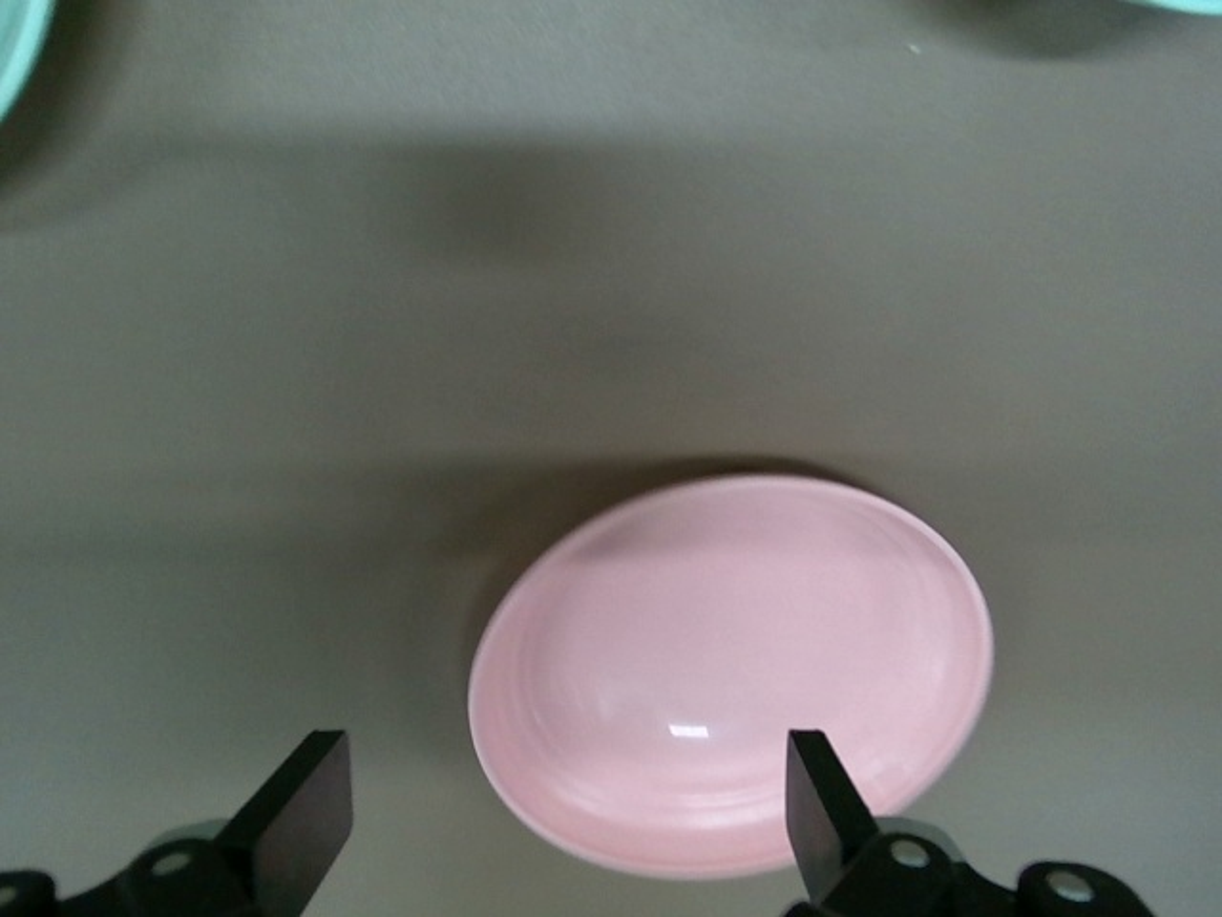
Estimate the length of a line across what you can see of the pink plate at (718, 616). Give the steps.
Physical size ≈ 19.5 cm
Edge pixels: (493, 784), (962, 561)
Size in pixels = sqrt((962 - 493)^2 + (784 - 561)^2) = 519 px
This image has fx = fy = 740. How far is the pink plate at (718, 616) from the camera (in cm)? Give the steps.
Distance = focal length * physical size / size in pixels = 740 * 19.5 / 519 = 27.8 cm
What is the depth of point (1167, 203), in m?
0.231
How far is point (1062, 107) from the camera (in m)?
0.215
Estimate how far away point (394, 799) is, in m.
0.320
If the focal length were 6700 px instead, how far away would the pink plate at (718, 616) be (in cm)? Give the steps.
Distance = focal length * physical size / size in pixels = 6700 * 19.5 / 519 = 251.7 cm
